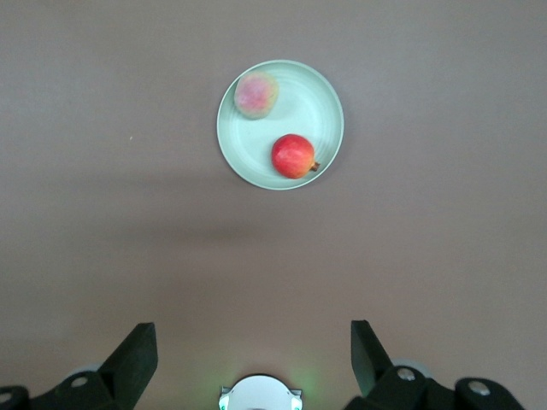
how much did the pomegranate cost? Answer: i can't tell its price from a photo.
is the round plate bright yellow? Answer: no, the plate is a pale mint green.
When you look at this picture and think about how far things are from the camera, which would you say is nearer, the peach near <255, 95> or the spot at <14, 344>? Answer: peach near <255, 95>
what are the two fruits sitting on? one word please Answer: plate
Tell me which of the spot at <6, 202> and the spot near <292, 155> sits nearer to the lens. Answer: spot near <292, 155>
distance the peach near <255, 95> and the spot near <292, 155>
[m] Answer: 0.114
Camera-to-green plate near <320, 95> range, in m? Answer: 0.582
